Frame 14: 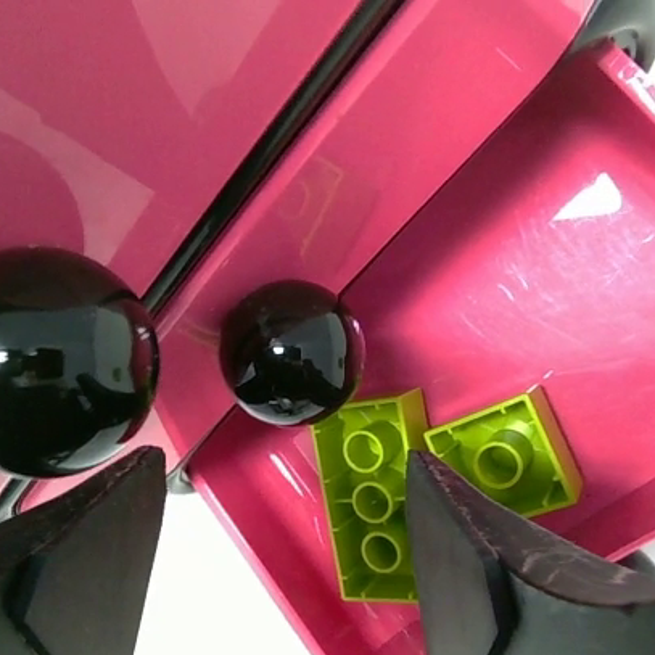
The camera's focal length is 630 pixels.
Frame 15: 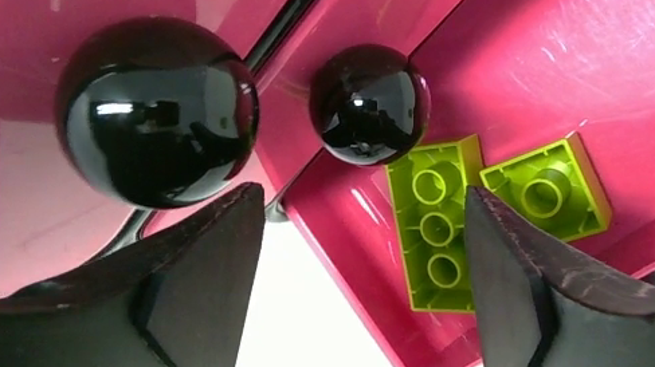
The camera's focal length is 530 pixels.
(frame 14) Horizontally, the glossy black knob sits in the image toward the left.
